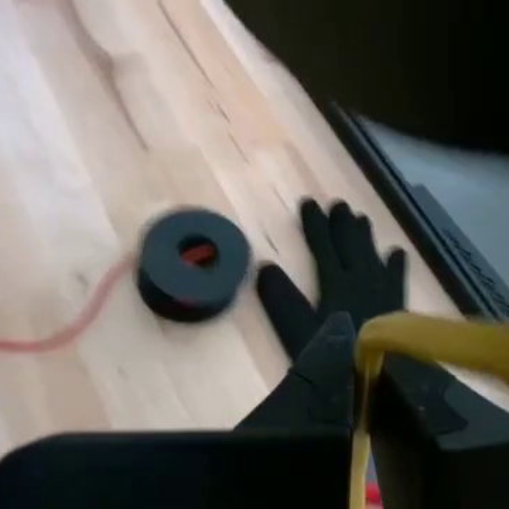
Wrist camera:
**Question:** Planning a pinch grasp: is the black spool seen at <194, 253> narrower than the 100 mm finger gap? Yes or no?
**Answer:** yes

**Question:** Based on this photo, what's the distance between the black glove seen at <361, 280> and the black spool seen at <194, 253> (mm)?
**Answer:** 122 mm

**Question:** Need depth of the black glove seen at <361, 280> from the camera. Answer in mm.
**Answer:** 335 mm

